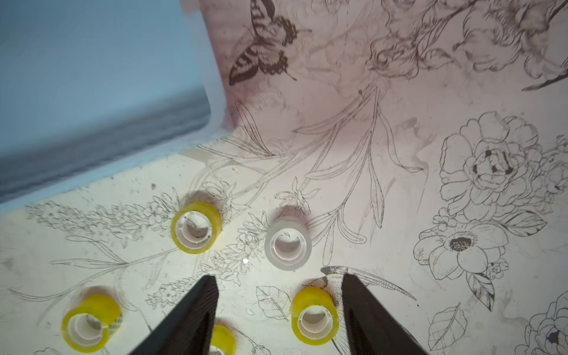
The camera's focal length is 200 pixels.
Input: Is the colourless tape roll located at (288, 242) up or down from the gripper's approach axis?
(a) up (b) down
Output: (b) down
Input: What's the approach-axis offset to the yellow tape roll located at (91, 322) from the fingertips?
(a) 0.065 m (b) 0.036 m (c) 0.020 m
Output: (a) 0.065 m
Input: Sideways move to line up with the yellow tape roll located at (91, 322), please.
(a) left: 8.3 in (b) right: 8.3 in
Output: (a) left: 8.3 in
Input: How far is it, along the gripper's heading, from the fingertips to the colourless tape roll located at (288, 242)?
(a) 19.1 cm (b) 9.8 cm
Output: (b) 9.8 cm
